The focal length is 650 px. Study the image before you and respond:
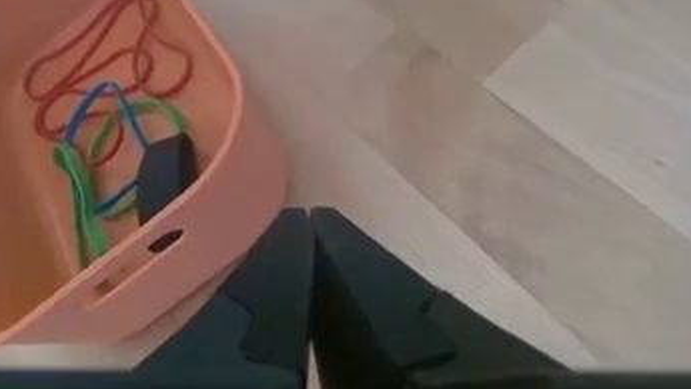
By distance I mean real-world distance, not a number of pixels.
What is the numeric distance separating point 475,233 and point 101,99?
0.661 feet

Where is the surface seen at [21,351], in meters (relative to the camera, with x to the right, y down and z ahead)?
(-0.152, 0.074, 0.291)

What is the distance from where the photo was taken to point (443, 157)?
263 millimetres

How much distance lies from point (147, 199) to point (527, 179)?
151 mm

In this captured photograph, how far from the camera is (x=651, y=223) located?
0.768ft

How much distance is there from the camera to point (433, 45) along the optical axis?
0.923 feet

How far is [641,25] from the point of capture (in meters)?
0.257

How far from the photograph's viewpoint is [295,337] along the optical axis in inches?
2.67

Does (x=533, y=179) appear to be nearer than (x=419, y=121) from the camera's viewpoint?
Yes

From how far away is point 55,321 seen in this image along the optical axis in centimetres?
21.2

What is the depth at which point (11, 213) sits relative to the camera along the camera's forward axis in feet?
0.953

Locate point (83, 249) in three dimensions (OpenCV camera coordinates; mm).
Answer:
(-124, 26, 295)

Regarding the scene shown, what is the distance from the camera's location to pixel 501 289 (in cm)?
24.1

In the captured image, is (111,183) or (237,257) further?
(111,183)

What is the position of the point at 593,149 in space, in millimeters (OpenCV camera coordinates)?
(87, -17, 248)

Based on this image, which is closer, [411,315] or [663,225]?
[411,315]

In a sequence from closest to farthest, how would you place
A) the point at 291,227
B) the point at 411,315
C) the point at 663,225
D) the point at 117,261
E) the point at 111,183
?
the point at 411,315 → the point at 291,227 → the point at 117,261 → the point at 663,225 → the point at 111,183

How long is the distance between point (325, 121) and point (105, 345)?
13.8 cm

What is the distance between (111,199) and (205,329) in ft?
0.814

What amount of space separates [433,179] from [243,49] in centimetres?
11.7

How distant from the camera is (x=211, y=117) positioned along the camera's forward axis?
299mm

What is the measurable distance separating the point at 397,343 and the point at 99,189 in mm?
267

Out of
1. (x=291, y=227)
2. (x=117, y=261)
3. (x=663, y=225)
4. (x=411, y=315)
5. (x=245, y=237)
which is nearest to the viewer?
(x=411, y=315)
